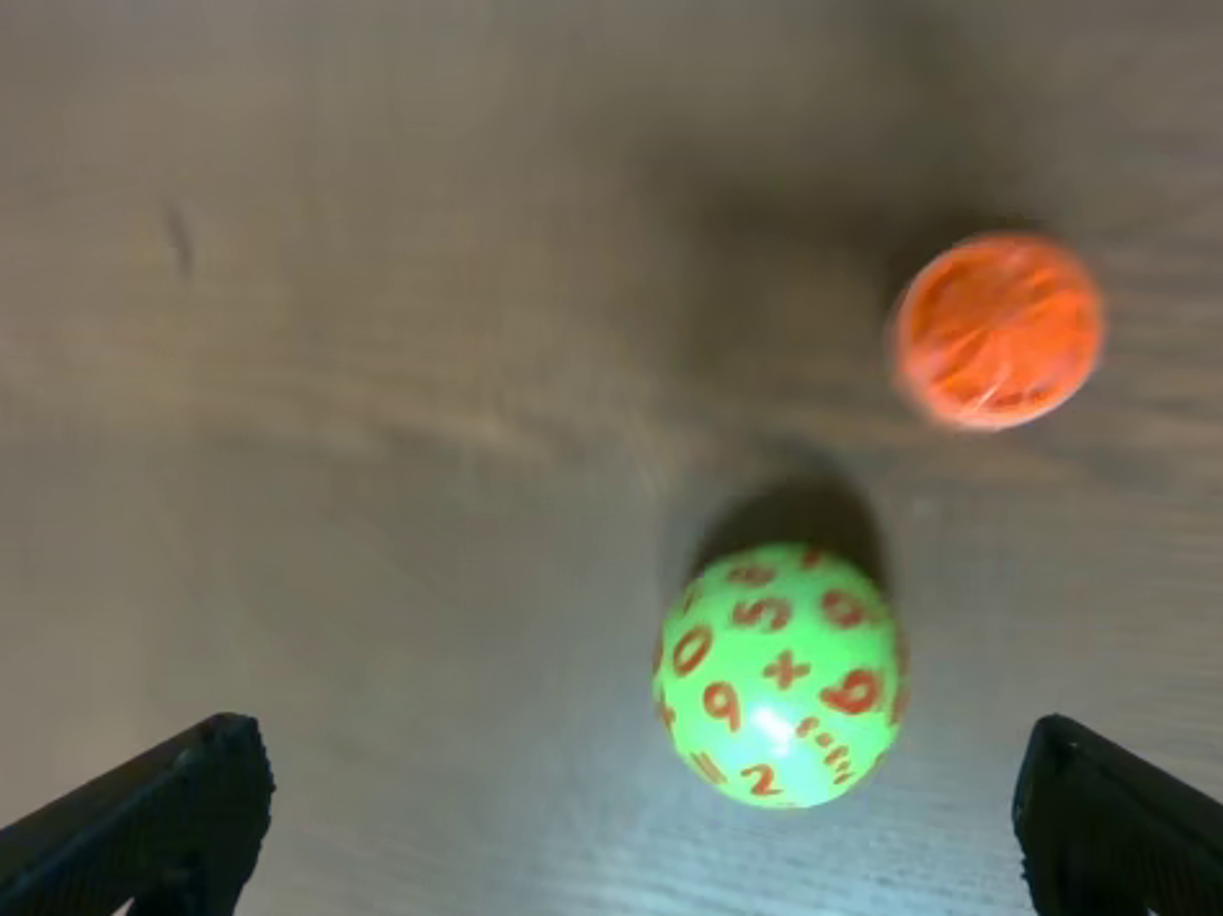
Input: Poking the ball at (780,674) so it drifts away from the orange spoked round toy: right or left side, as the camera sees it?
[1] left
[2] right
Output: 2
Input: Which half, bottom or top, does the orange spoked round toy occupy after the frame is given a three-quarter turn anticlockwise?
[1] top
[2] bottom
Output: 2
